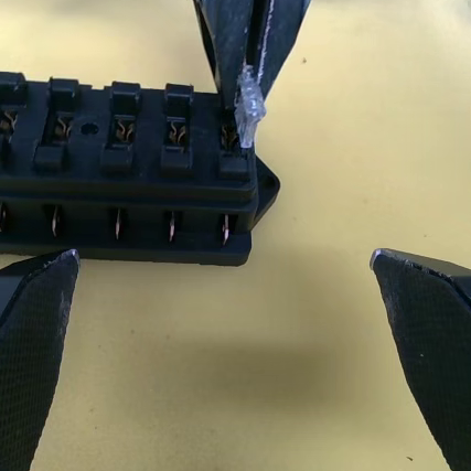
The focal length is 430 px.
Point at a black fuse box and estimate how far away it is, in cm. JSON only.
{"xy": [122, 170], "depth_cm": 10.6}
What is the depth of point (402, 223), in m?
0.136
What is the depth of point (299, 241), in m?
0.131
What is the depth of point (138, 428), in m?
0.103
